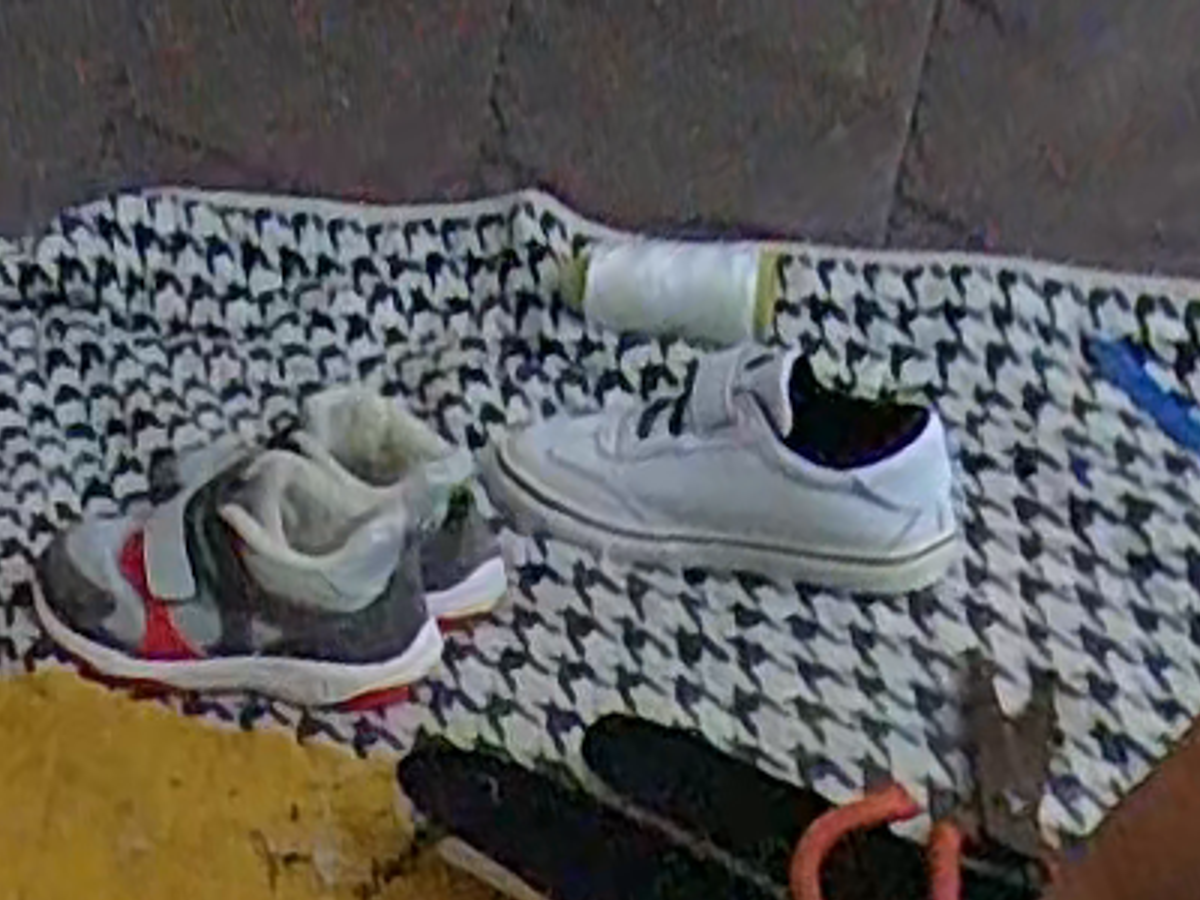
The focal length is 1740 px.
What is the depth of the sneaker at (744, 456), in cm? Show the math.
Edges: (488, 444), (962, 515)
Physical span across the view ≈ 19.8 cm
Span in pixels = √((962 - 488)² + (515 - 444)²) = 479 px
Distance = focal length × physical span / span in pixels = 1740 × 19.8 / 479 = 71.9 cm
